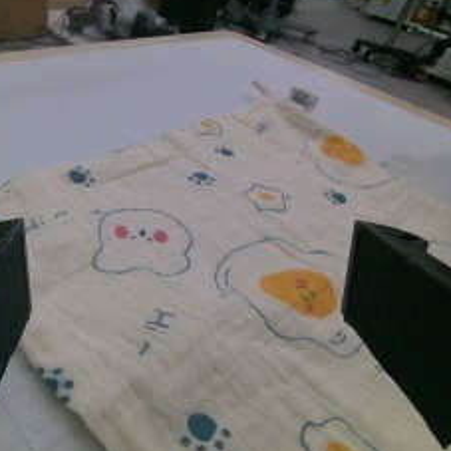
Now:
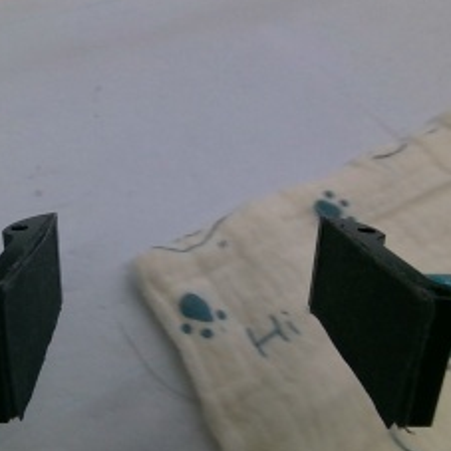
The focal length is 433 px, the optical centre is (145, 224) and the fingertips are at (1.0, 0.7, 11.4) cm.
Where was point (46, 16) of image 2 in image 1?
out of view
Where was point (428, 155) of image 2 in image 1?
[146, 151]
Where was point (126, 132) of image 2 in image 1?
out of view
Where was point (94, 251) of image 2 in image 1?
out of view
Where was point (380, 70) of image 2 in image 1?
[128, 112]
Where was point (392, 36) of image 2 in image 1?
[141, 97]
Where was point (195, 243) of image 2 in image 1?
out of view
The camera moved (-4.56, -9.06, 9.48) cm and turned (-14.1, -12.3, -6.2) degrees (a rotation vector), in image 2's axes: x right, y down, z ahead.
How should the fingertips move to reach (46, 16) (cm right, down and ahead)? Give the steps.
Match in image 1: out of view, so can't triangulate
Depth by eye ~ 22.5 cm
Right of the camera = (x - centre x) * depth / focal length = (46 - 145) * 22.5 / 433 = -5.1 cm
Down from the camera = (y - centre y) * depth / focal length = (16 - 224) * 22.5 / 433 = -10.8 cm
From the fingertips = (right, down, depth) - fingertips = (-5.1, -10.8, 22.5) - (1.0, 0.7, 11.4) = (-6.1, -11.5, 11.1) cm
If I closed now, would that point be between the fingertips? no
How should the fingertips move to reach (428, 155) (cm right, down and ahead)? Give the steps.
Match in image 1: (146, 151)
Lens distortion: small
Without the rotation = (146, 151) rotated by (14.1, 12.3, 6.2) degrees = (260, 36)
Disparity in x = 260 - 428 = -168 px
Pixels from centre = 260 - 145 = 115 px
Depth = (focal length * move right - pixels from centre * move ahead) / disparity = (433 * (-4.56) - 115 * 9.48) / (-168) = (-1974.48 - 1090.2) / (-168) = -3064.68 / (-168) = 18.2 cm
Right of the camera = (x - centre x) * depth / focal length = (428 - 145) * 18.2 / 433 = 11.9 cm
Down from the camera = (y - centre y) * depth / focal length = (155 - 224) * 18.2 / 433 = -2.9 cm
From the fingertips = (right, down, depth) - fingertips = (11.9, -2.9, 18.2) - (1.0, 0.7, 11.4) = (10.9, -3.6, 6.8) cm
If I closed now, would that point be between the fingertips? no
